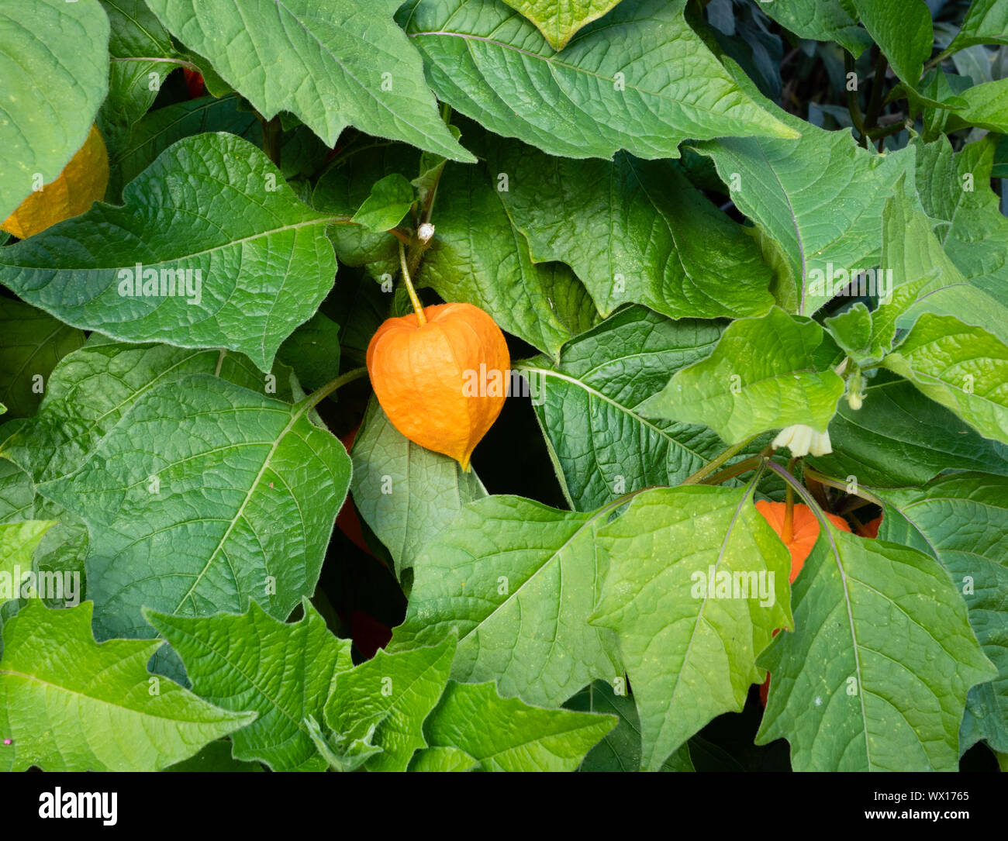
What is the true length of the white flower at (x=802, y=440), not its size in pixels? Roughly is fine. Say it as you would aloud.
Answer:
seventeen millimetres
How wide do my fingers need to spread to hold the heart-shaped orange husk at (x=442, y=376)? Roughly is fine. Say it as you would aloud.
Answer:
forty-three millimetres
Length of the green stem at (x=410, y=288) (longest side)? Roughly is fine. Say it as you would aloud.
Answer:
twenty-seven millimetres
